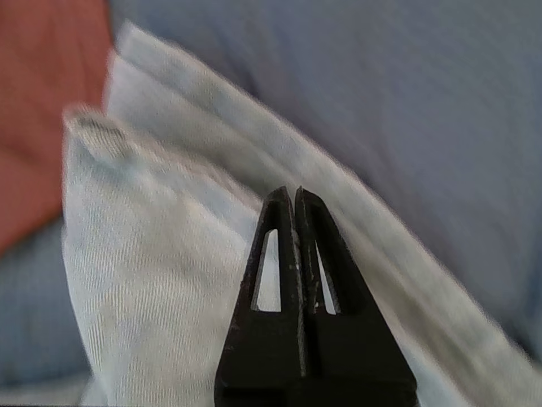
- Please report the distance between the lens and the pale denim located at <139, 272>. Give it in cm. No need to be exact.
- 14cm
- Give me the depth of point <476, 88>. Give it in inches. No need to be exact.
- 6in
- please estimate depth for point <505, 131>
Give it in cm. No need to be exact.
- 15cm
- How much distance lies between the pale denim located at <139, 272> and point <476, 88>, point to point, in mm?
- 154mm
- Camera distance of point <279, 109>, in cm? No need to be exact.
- 16cm
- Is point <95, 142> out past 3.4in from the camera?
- yes
